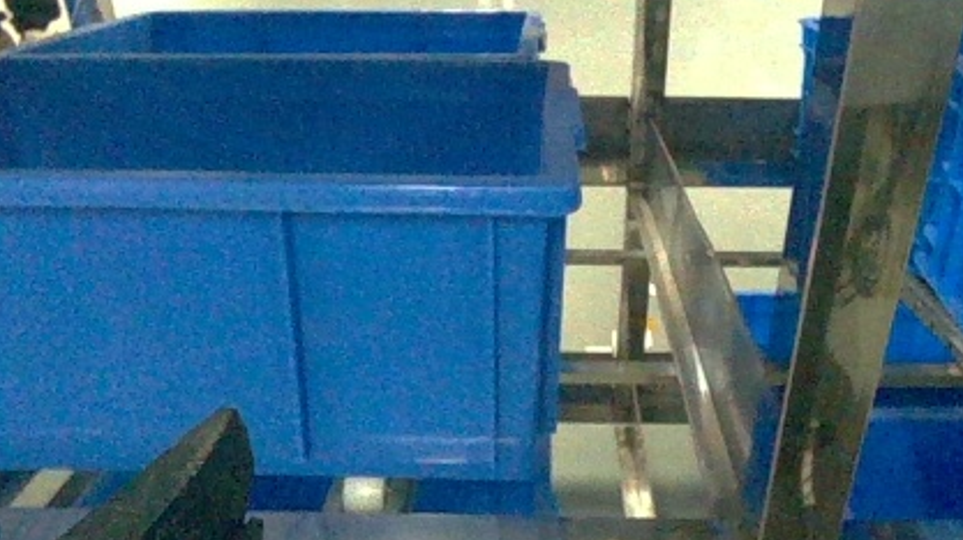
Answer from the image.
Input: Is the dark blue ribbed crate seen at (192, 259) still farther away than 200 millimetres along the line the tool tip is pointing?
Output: yes
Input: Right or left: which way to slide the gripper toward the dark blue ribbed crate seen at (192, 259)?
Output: left
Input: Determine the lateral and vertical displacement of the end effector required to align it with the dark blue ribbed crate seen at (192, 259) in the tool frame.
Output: left: 183 millimetres, then down: 179 millimetres
